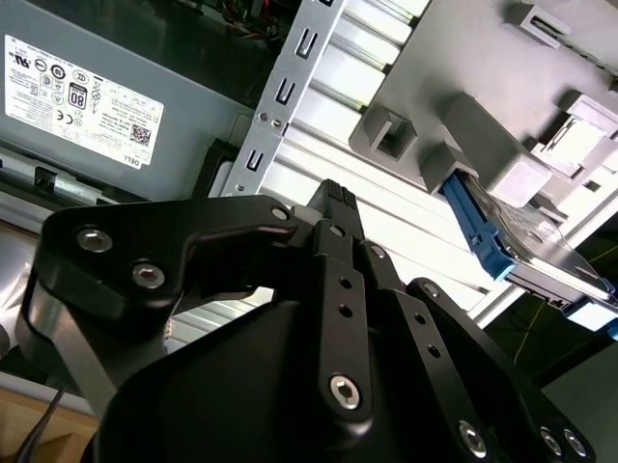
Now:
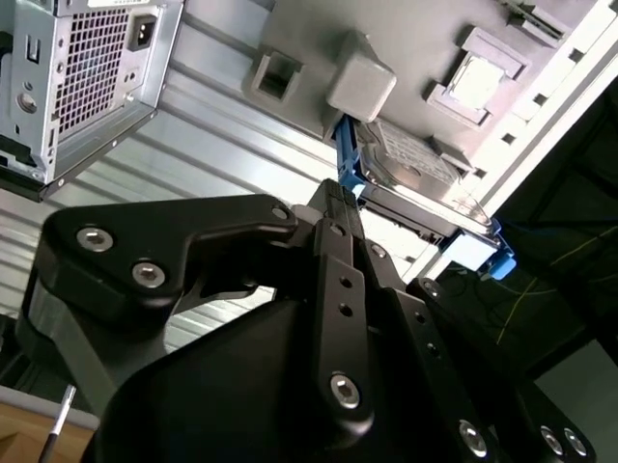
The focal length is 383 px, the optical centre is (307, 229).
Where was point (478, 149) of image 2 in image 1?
[567, 197]
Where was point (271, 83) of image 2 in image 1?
[386, 142]
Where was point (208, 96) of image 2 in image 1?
[314, 147]
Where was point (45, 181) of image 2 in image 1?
hidden
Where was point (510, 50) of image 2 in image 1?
[611, 114]
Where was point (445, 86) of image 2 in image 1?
[544, 144]
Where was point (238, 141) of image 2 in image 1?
hidden
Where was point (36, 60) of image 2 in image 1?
[255, 167]
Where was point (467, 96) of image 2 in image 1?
[564, 153]
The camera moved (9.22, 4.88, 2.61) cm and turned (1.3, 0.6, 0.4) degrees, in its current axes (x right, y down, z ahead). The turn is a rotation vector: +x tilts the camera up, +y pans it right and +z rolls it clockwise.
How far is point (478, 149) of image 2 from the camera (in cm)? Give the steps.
In image 1: (567, 197)
Lens distortion: small
Without the rotation = (567, 197) rotated by (-1.3, -0.6, -0.4) degrees = (561, 204)
Shift in x = 561 - 478 = 83 px
Pixels from centre = 561 - 307 = 254 px
Depth = (focal length * move right - pixels from centre * move ahead) / shift = (383 * 9.22 - 254 * 2.61) / 83 = (3531.26 - 662.94) / 83 = 2868.32 / 83 = 34.6 cm
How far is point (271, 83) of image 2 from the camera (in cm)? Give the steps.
In image 1: (386, 142)
Lens distortion: small
Without the rotation = (386, 142) rotated by (-1.3, -0.6, -0.4) degrees = (381, 151)
Shift in x = 381 - 271 = 110 px
Pixels from centre = 381 - 307 = 74 px
Depth = (focal length * move right - pixels from centre * move ahead) / shift = (383 * 9.22 - 74 * 2.61) / 110 = (3531.26 - 193.14) / 110 = 3338.12 / 110 = 30.3 cm
